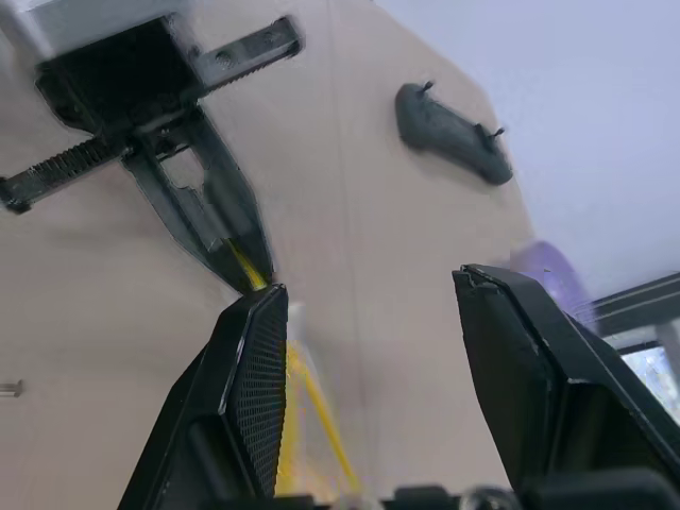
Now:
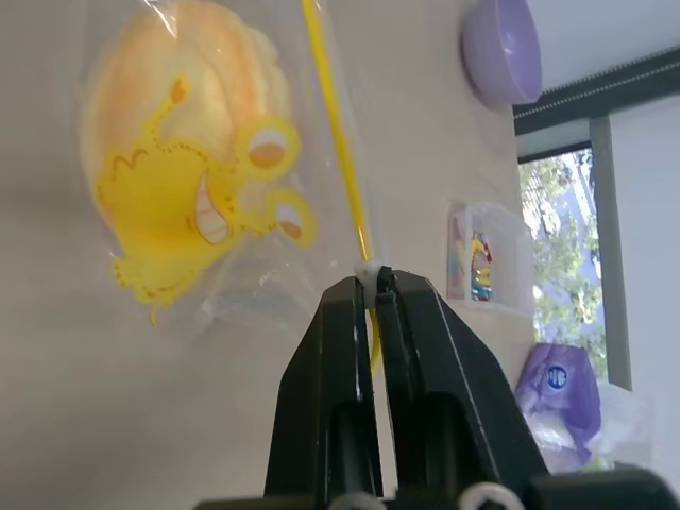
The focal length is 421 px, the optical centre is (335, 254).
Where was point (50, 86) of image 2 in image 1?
out of view
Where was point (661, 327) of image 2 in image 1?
out of view
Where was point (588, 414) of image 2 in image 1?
out of view
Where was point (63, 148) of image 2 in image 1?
out of view
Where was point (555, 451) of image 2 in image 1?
out of view
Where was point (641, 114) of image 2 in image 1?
out of view
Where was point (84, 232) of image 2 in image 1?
out of view
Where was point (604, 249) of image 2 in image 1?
out of view
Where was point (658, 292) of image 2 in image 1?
out of view
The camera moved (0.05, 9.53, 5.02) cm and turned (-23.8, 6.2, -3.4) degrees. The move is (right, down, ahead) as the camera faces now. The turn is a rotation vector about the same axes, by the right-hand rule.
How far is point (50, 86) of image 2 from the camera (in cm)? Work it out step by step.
Same point in image 1: out of view, so can't triangulate
Estimated depth ≈ 15.2 cm
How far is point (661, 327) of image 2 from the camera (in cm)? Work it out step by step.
Same point in image 1: out of view, so can't triangulate
Estimated depth ≈ 56.0 cm
